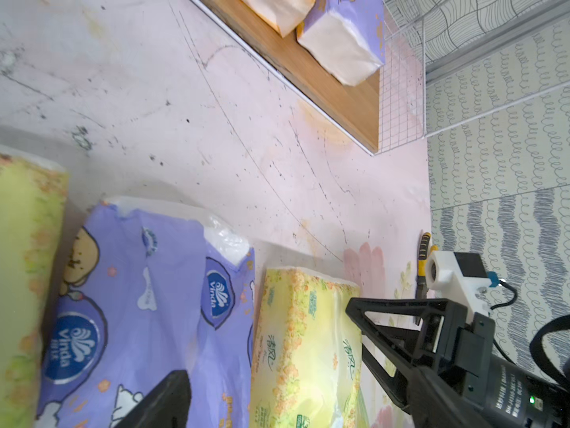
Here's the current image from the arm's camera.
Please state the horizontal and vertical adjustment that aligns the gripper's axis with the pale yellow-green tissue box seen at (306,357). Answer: 0.5 cm right / 8.0 cm down
